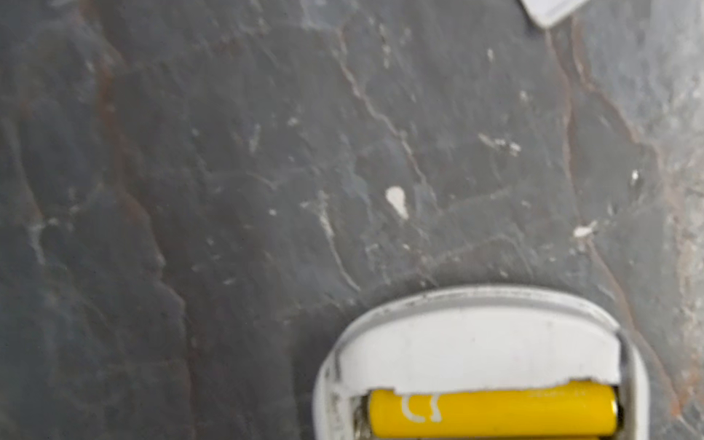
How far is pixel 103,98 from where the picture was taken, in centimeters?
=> about 10.4 centimeters
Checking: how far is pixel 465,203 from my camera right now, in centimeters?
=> about 8.8 centimeters
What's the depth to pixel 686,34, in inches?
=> about 3.0 inches
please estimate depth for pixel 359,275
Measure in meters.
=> about 0.095 meters
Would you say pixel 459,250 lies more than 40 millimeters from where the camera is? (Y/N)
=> Y
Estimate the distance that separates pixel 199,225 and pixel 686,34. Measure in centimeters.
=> about 9.2 centimeters
